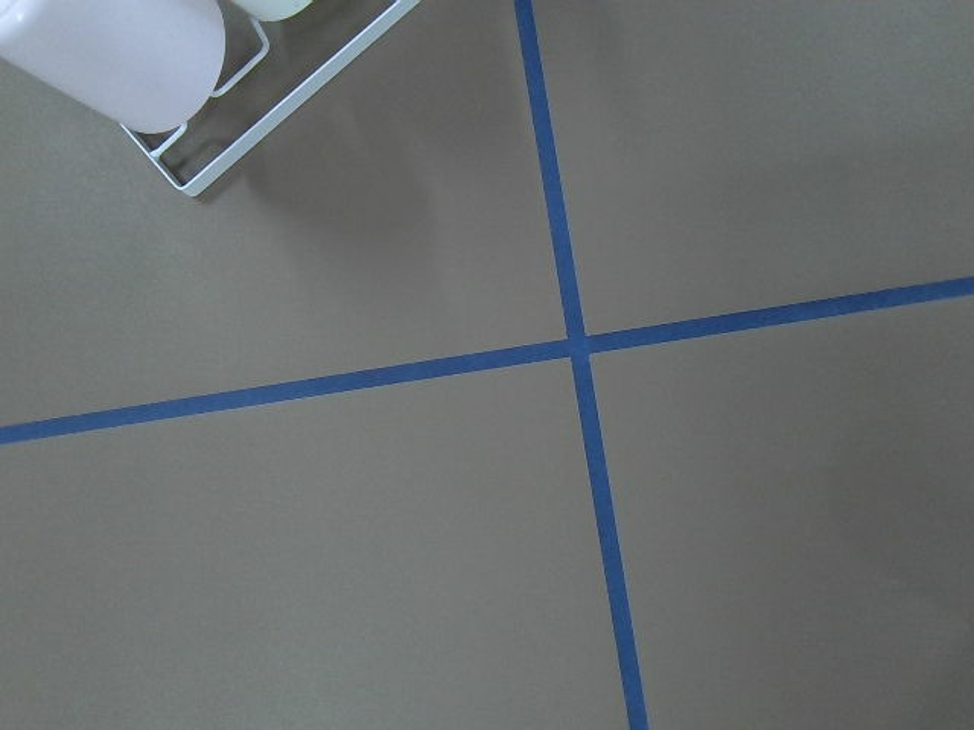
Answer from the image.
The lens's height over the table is 0.392 m.
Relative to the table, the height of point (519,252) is 0.000 m.
